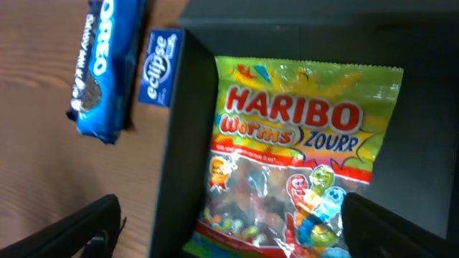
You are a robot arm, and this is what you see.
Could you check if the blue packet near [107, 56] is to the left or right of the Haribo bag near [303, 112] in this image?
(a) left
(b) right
(a)

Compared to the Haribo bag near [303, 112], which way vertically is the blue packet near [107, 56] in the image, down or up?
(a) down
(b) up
(b)

